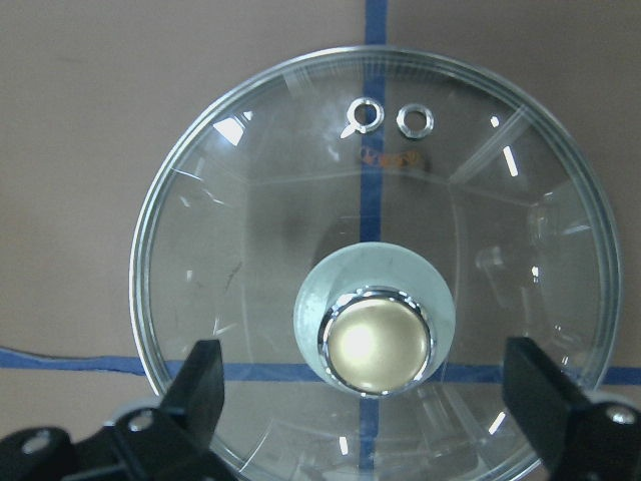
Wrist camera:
The surface at [31, 88] has a depth from the camera of 22 centimeters.
Measured point to point, the surface at [1, 314] and the surface at [172, 203] are 11 centimeters apart.
The image puts the surface at [106, 415] at a depth of 25 centimeters.
